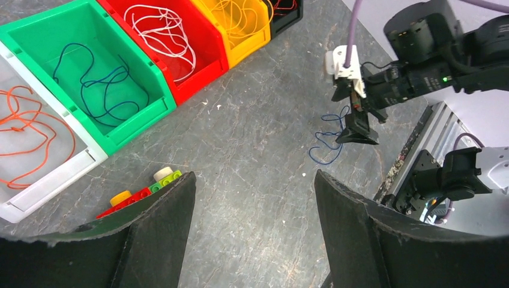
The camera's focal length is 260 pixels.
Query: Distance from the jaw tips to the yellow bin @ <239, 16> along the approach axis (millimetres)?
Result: 437 millimetres
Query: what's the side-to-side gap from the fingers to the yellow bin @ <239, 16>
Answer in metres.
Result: left 0.034 metres
